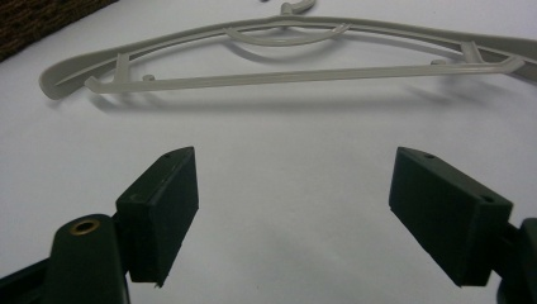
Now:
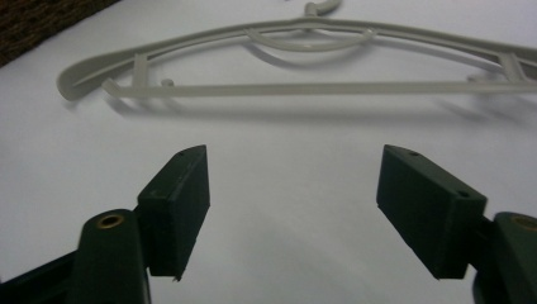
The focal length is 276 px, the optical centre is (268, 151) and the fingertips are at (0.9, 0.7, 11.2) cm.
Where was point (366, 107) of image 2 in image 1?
[341, 95]
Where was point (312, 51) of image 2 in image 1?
[288, 45]
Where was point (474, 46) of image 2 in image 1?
[437, 36]
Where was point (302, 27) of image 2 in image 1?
[278, 25]
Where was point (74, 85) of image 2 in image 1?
[56, 84]
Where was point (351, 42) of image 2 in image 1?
[325, 36]
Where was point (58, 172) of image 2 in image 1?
[42, 169]
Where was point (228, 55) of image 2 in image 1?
[208, 53]
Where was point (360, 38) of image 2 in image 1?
[333, 33]
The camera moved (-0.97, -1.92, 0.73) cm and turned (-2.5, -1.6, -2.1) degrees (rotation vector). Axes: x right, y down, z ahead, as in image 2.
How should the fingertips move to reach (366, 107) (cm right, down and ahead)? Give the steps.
In image 1: (341, 95)
Lens distortion: small
With the camera's turn undone = (341, 95) rotated by (2.5, 1.6, 2.1) degrees = (352, 85)
Disparity in y = 85 − 107 = -22 px
Pixels from centre = 85 − 151 = -66 px
Depth = (focal length × move down − pixels from centre × move ahead) ÷ disparity = (276 × (-1.92) − (-66) × 0.73) ÷ (-22) = (-529.92 − (-48.18)) ÷ (-22) = -481.74 ÷ (-22) = 21.9 cm
Right of the camera ≈ 7.9 cm
Down from the camera ≈ -3.6 cm
Offset = (right, down, depth) − fingertips = (7.9, -3.6, 21.9) − (0.9, 0.7, 11.2) = (7.0, -4.3, 10.7) cm
Between the fingers? no
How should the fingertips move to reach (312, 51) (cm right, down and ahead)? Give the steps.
In image 1: (288, 45)
Lens distortion: small
With the camera's turn undone = (288, 45) rotated by (2.5, 1.6, 2.1) degrees = (300, 32)
Disparity in y = 32 − 51 = -19 px
Pixels from centre = 32 − 151 = -119 px
Depth = (focal length × move down − pixels from centre × move ahead) ÷ disparity = (276 × (-1.92) − (-119) × 0.73) ÷ (-19) = (-529.92 − (-86.87)) ÷ (-19) = -443.05 ÷ (-19) = 23.3 cm
Right of the camera = (x − centre x) × depth ÷ focal length = (312 − 268) × 23.3 ÷ 276 = 3.7 cm
Down from the camera = (y − centre y) × depth ÷ focal length = (51 − 151) × 23.3 ÷ 276 = -8.4 cm
Offset = (right, down, depth) − fingertips = (3.7, -8.4, 23.3) − (0.9, 0.7, 11.2) = (2.8, -9.1, 12.1) cm
Between the fingers? no
